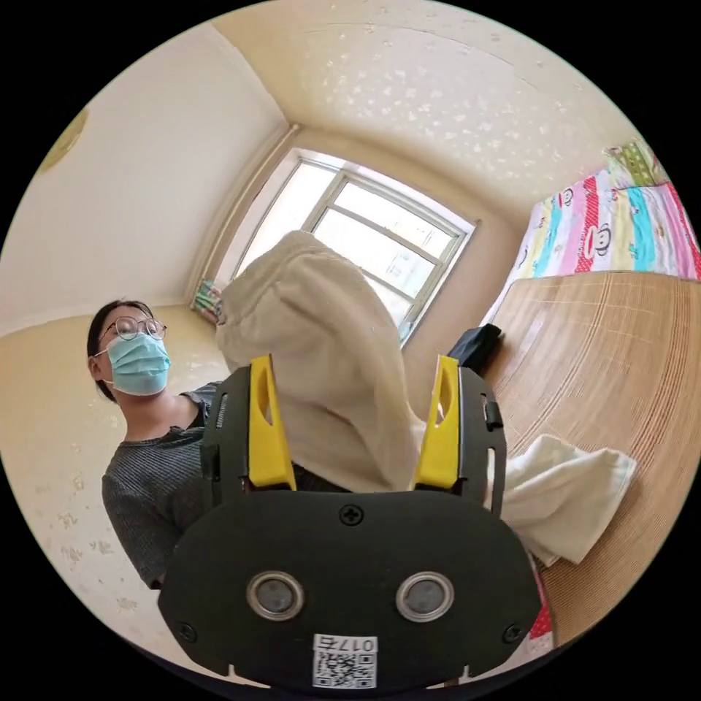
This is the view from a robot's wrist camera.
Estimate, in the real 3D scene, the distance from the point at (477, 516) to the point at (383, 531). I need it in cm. My estimate is 2.7 centimetres.
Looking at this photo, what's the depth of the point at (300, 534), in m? Somewhere near 0.040 metres.
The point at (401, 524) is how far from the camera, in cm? 4.2 centimetres, roughly.
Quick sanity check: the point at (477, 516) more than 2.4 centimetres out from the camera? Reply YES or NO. YES
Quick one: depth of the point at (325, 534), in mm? Roughly 40 millimetres.
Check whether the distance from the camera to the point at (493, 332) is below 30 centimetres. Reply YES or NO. NO
